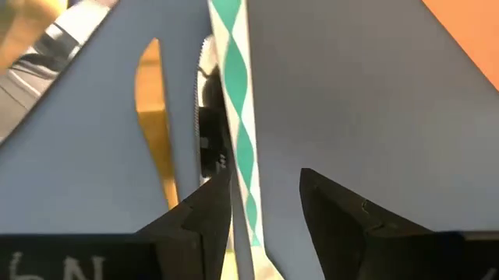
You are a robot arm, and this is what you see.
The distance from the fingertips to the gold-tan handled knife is 64 mm.
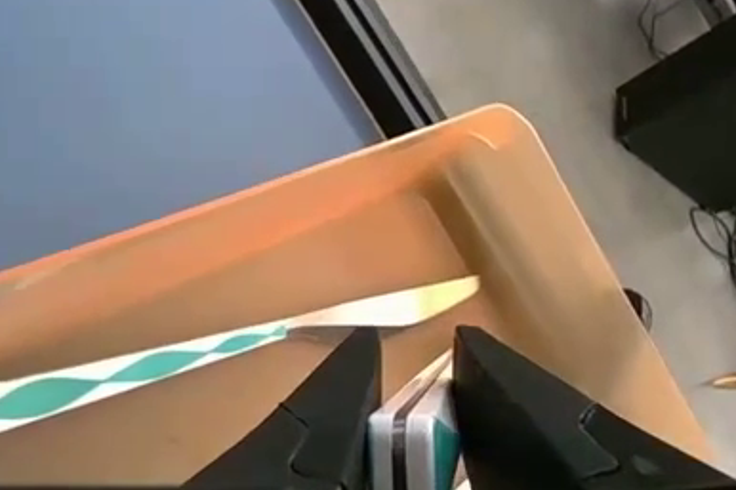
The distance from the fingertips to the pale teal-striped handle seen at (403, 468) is 33 mm.
